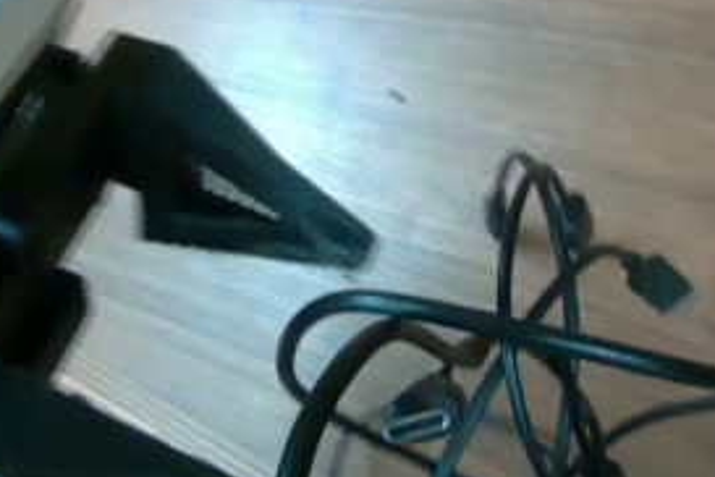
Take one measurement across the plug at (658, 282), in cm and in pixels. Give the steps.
Physical size ≈ 2.7 cm
Endpoints: (634, 261), (687, 308)
Apparent size = √((687 - 634)² + (308 - 261)²) = 71 px
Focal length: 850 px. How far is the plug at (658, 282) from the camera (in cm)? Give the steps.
Distance from the camera = focal length · physical size / apparent size = 850 · 2.7 / 71 = 32.3 cm
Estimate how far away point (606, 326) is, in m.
0.351
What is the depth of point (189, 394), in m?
0.441
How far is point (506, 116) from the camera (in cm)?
39.0
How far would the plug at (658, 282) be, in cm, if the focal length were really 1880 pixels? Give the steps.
Distance from the camera = focal length · physical size / apparent size = 1880 · 2.7 / 71 = 71.5 cm
